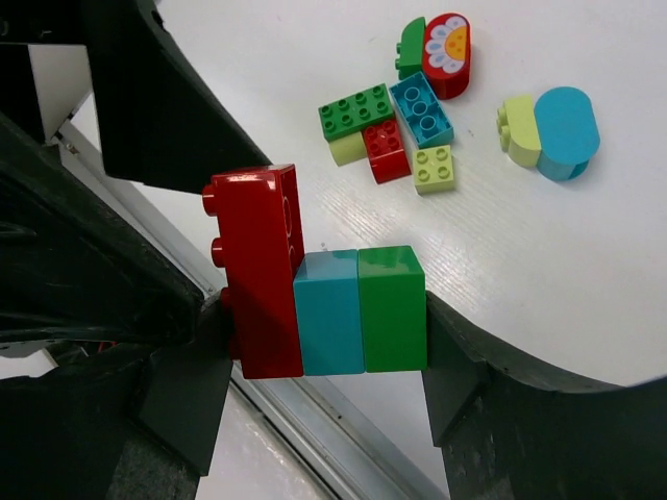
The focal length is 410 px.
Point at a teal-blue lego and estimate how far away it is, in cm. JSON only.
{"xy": [327, 276], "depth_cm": 11.9}
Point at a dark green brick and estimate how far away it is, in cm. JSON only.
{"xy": [392, 281], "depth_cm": 11.6}
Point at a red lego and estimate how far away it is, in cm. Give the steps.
Pixel: (253, 202)
Endpoints: (247, 170), (271, 377)
Apparent span = √((271 - 247)² + (377 - 170)²) = 208 px
Actual span ≈ 6.2 cm
Distance from the camera = focal length × actual span / apparent span = 410 × 6.2 / 208 = 12.2 cm
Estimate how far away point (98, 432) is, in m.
0.063
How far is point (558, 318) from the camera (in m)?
0.296
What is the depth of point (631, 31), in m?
0.325
